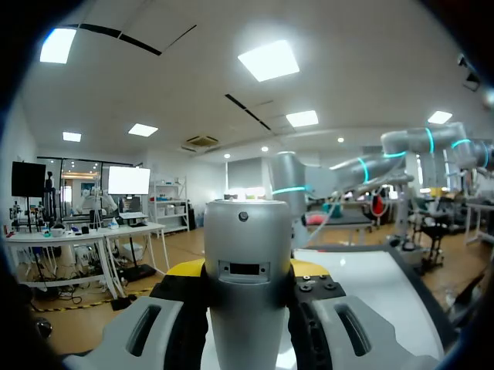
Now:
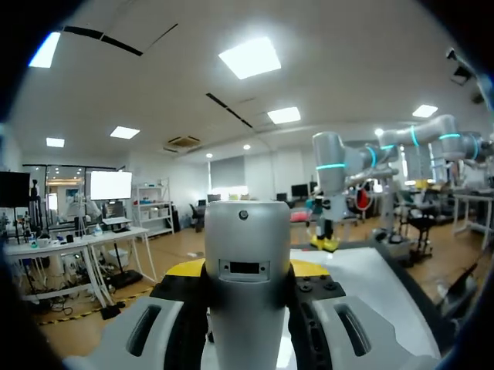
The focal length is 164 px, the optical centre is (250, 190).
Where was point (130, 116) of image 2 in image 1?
[149, 114]
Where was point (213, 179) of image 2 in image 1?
[230, 179]
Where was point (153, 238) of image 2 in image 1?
[169, 235]
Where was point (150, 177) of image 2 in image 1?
[167, 175]
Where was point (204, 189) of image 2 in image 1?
[221, 189]
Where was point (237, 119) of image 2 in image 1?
[255, 121]
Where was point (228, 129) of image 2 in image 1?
[246, 130]
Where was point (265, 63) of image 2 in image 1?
[283, 67]
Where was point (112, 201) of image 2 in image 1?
[129, 196]
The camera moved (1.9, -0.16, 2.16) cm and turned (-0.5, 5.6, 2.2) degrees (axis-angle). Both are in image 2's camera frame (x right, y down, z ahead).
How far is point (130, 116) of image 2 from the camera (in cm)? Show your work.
Match in image 1: (149, 114)
Lens distortion: too large to triangulate
Estimated depth ≈ 217.0 cm
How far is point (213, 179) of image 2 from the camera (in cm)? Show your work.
Match in image 1: (230, 179)
Lens distortion: small
With the camera's turn undone = (230, 179) rotated by (0.5, -5.6, -2.2) degrees = (213, 178)
Disparity in y = 178 - 179 = -1 px, too small to triangulate
Estimated depth ≈ 580.6 cm
